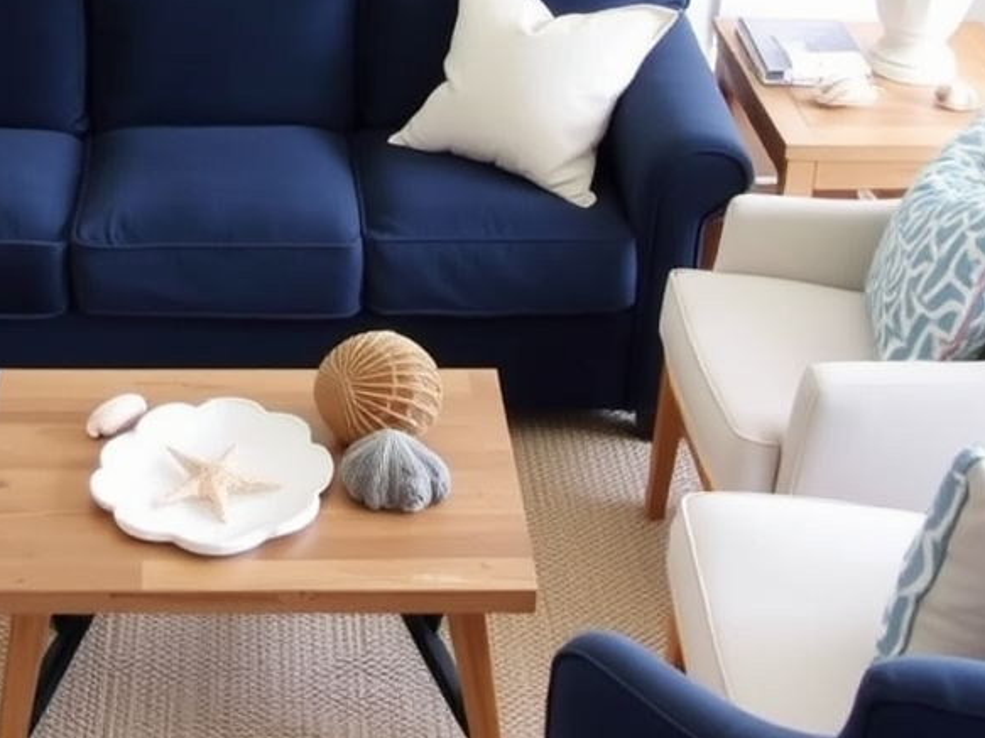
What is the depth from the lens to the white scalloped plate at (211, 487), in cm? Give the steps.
Opposite edges: (89, 479), (332, 479)
Actual size across the line of sight ≈ 33.6 cm
Apparent size = 332 - 89 = 243 px
Focal length ≈ 1810 px
Depth = focal length × actual size / apparent size = 1810 × 33.6 / 243 = 250.3 cm
